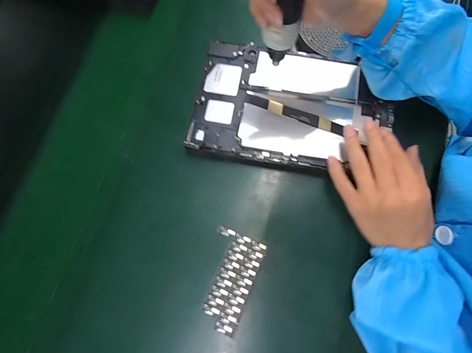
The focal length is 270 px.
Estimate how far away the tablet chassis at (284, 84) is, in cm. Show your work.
Opposite edges: (198, 90), (392, 127)
True span ≈ 24.1 cm
Apparent span = √((392 − 198)² + (127 − 90)²) = 197 px
Depth = focal length × true span / apparent span = 270 × 24.1 / 197 = 33.0 cm
